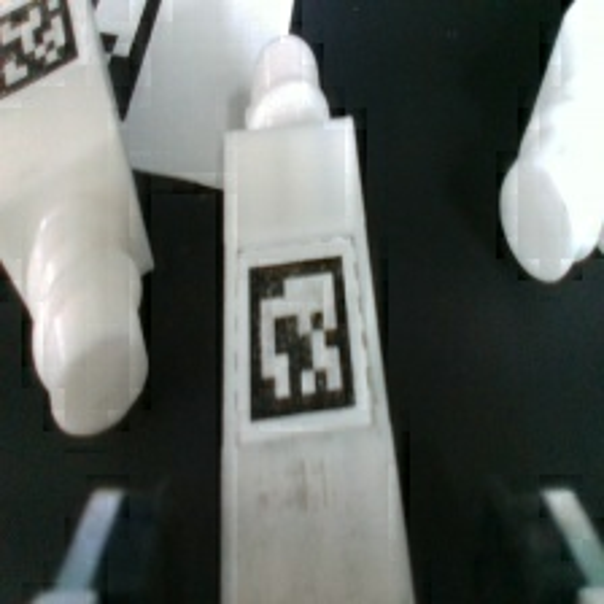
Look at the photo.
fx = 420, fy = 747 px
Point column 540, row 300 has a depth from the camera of 0.12m.
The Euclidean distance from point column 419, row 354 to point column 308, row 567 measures 0.06m.
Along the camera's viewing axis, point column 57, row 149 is 0.10m out.
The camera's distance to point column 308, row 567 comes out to 0.07m.
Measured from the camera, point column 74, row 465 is 0.11m away.
